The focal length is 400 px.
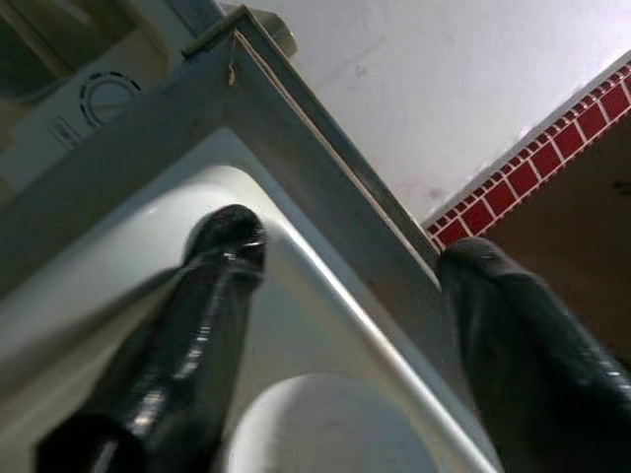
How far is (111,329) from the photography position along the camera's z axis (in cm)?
9.9

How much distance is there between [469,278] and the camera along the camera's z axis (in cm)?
8.4

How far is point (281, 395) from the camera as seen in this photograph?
0.087 metres

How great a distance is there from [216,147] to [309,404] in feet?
0.345

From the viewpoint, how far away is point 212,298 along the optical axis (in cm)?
7.1

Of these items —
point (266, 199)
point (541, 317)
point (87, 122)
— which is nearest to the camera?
point (541, 317)

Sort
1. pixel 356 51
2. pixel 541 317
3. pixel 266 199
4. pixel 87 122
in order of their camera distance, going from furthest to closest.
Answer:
pixel 356 51 → pixel 87 122 → pixel 266 199 → pixel 541 317

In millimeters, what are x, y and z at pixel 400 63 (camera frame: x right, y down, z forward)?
(124, -245, 582)

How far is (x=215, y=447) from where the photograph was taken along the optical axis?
70 millimetres

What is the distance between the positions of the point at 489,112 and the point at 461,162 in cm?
8.8

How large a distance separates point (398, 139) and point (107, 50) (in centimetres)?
41.5

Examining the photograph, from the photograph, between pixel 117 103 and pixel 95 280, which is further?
pixel 117 103

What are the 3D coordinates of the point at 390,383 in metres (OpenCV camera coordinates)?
(0.024, 0.048, 0.126)

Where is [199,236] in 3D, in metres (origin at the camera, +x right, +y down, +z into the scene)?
(-0.027, 0.001, 0.094)

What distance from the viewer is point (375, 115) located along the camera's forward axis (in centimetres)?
58.8

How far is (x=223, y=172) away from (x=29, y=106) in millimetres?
254

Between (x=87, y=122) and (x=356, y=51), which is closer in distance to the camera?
(x=87, y=122)

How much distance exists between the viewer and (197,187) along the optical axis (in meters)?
0.114

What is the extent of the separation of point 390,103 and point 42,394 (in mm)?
571

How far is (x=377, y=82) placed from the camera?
0.579 metres

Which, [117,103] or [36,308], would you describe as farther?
[117,103]

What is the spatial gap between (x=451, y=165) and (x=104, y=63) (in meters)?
0.490

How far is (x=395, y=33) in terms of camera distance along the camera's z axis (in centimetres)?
57.4
